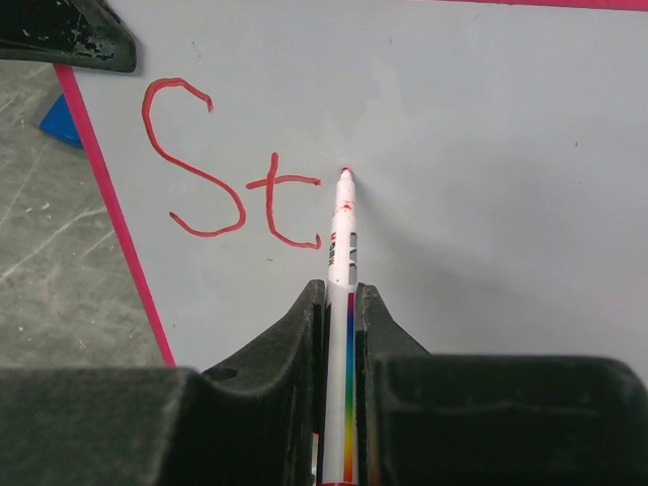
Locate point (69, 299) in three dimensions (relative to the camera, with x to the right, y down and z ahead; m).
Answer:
(-0.206, 0.046, 0.375)

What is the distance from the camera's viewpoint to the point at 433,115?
0.178 m

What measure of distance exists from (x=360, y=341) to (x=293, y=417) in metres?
0.027

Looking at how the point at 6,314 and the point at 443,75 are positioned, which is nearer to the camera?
the point at 443,75

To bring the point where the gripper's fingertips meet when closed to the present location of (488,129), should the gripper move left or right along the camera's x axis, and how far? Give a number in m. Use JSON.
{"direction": "right", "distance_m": 0.062}

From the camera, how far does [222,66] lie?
0.547ft

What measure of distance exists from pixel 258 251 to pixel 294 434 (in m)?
0.149

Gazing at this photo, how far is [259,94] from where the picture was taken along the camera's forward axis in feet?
0.568

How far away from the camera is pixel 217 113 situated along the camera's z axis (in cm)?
17.9

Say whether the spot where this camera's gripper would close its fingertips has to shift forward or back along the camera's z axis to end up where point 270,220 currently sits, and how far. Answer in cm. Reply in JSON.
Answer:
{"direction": "forward", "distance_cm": 6.3}

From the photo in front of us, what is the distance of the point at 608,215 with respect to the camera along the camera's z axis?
20.8 cm

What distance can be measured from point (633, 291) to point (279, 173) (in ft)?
0.707

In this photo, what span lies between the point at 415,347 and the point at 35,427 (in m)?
0.069

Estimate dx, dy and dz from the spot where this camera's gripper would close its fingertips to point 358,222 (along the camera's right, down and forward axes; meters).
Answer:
(0.009, -0.028, 0.064)

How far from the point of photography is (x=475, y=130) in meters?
0.181

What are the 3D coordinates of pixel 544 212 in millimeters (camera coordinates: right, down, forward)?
(109, -15, 207)

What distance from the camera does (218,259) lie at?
22.8 cm

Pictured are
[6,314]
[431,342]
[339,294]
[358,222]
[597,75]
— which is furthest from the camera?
[6,314]

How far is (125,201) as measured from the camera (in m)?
0.206

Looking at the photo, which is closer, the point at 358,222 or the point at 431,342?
the point at 358,222

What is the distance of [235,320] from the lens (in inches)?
10.07

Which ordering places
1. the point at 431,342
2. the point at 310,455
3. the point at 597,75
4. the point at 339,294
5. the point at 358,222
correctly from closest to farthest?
the point at 310,455 → the point at 339,294 → the point at 597,75 → the point at 358,222 → the point at 431,342

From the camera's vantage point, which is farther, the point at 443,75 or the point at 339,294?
the point at 443,75

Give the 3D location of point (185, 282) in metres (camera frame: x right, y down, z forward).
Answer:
(-0.072, 0.021, 0.238)

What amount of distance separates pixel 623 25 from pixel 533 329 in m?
0.175

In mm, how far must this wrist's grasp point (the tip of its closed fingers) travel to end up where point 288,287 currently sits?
95

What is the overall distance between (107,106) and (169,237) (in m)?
0.066
